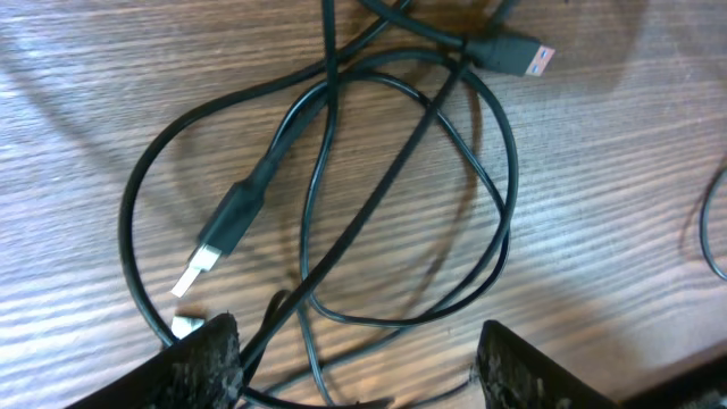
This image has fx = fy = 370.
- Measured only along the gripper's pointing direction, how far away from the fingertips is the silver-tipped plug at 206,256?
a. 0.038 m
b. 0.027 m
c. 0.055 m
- a
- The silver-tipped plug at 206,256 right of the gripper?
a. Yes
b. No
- b
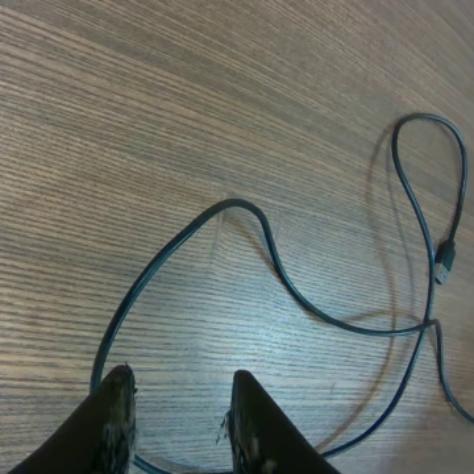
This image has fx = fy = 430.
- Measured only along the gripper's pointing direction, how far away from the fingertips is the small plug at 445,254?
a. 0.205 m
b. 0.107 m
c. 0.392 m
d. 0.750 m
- a
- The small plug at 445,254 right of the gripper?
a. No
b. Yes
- b
